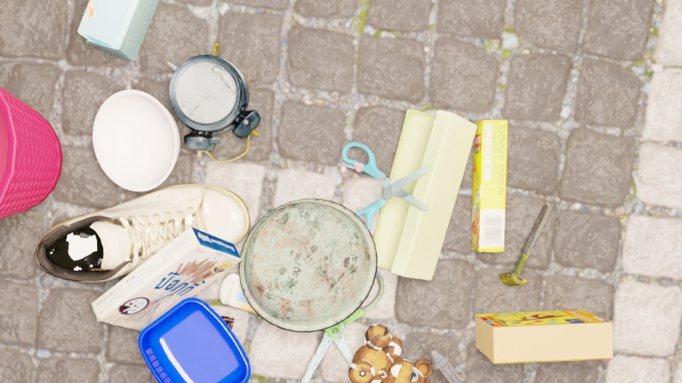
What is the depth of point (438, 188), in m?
0.833
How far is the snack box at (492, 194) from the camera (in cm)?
87.5
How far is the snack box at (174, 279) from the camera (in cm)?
84.6
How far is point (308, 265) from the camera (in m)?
0.832
